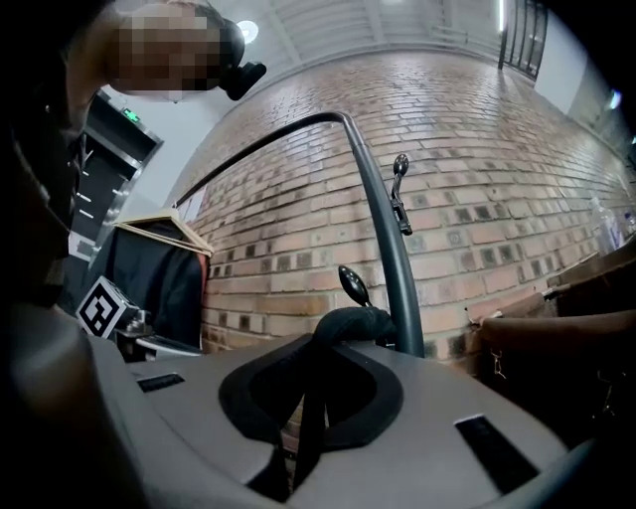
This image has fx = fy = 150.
Of pixel <361, 226> and the coat rack pole located at <394, 257>, the one in front from the camera's view is the coat rack pole located at <394, 257>.
Looking at pixel <415, 192> and pixel <232, 314>, the camera sits closer to pixel <415, 192>.
The distance from the camera to pixel <205, 295> comes out to 0.553 meters.
In the real scene, the coat rack pole located at <394, 257> and pixel <232, 314> are separated by 0.551 meters, point to point.
In the real scene, pixel <444, 174> and pixel <301, 169> are separated by 0.533 meters, point to point.
Looking through the camera, pixel <444, 174> is about 0.368 meters away.
Comparing pixel <416, 257> and pixel <301, 169>, the more distant object is pixel <301, 169>.
